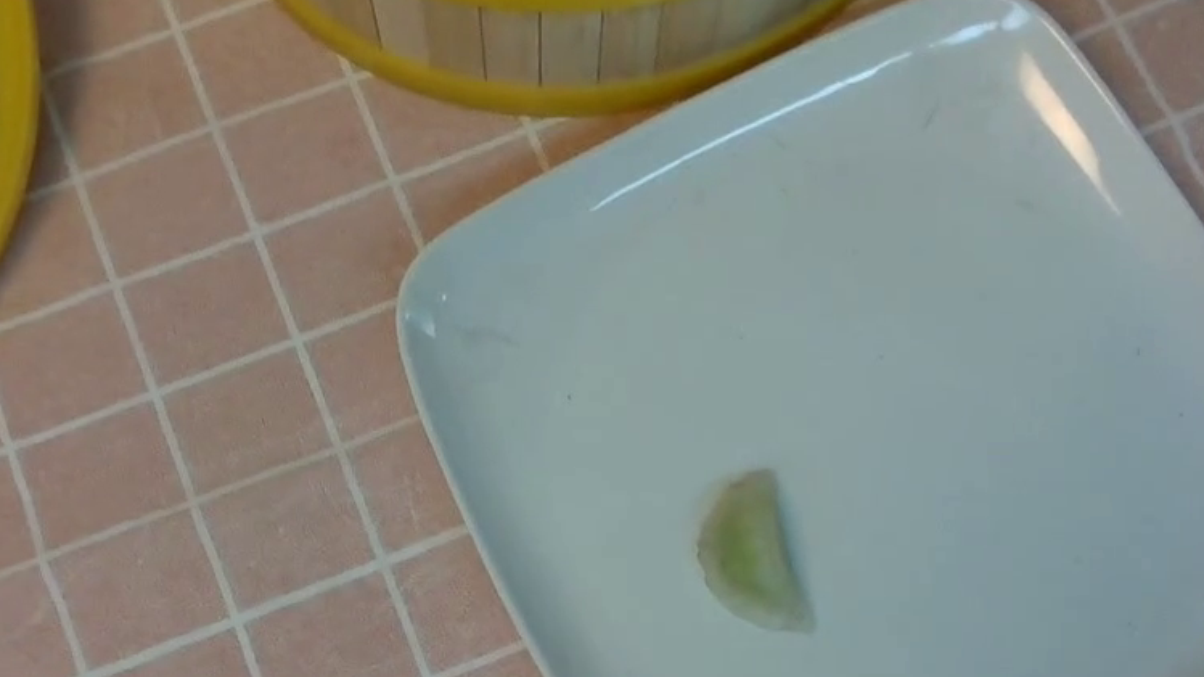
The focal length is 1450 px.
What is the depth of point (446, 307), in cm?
44.0
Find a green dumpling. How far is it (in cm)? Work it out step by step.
Pixel: (745, 560)
Endpoints: (728, 484), (766, 627)
Size in pixels = √((766 − 728)² + (627 − 484)²) = 148 px
Physical size ≈ 4.4 cm
Distance from the camera = focal length × physical size ÷ size in pixels = 1450 × 4.4 ÷ 148 = 43.1 cm
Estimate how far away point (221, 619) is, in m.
0.437
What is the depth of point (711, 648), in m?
0.426
